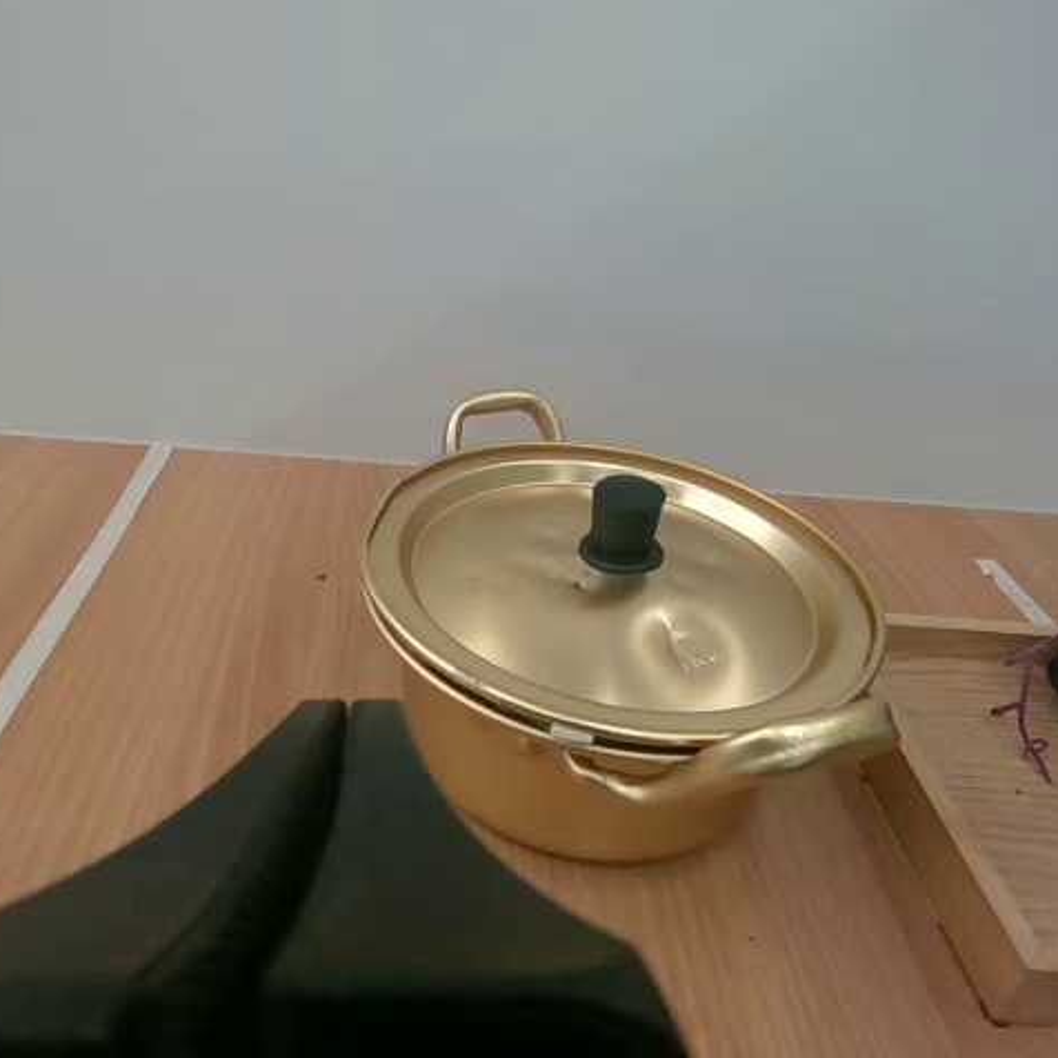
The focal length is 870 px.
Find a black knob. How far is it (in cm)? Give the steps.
Location: (623, 527)
Opposite edges: (618, 574), (625, 474)
Size in the image = √((625 - 618)² + (574 - 474)²) = 100 px
True size ≈ 3.2 cm
Distance from the camera = focal length × true size / size in the image = 870 × 3.2 / 100 = 27.8 cm
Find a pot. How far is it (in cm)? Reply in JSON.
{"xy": [632, 705], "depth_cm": 23.3}
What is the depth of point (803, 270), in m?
0.43
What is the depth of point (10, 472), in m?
0.45
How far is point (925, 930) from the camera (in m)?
0.26
